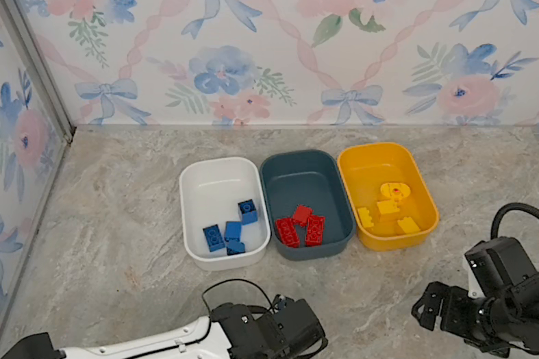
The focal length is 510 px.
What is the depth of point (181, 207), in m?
1.004
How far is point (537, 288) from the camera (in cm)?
60.1
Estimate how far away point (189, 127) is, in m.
1.239
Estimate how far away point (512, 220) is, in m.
1.074
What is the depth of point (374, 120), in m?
1.262
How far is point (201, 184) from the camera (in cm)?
112.0
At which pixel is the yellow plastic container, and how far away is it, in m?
(392, 204), 1.052 m
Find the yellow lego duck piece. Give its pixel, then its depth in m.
(392, 194), 1.070 m
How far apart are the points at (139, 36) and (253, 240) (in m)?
0.489
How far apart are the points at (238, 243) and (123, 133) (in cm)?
43.2
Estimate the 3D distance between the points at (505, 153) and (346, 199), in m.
0.439
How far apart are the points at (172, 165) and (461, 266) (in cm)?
65.4
